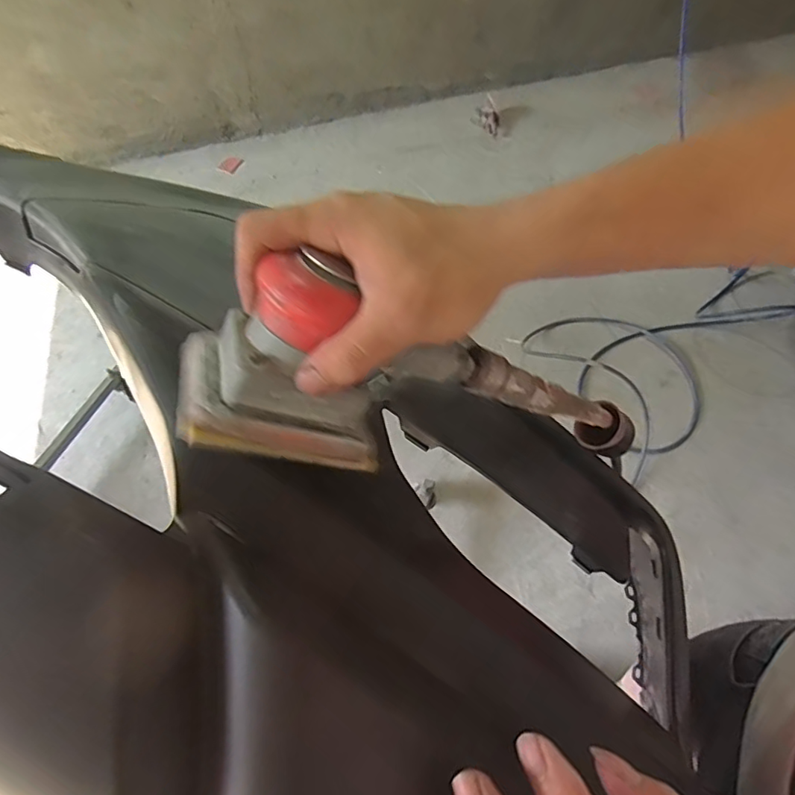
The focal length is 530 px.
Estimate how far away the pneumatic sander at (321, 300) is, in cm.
31.6
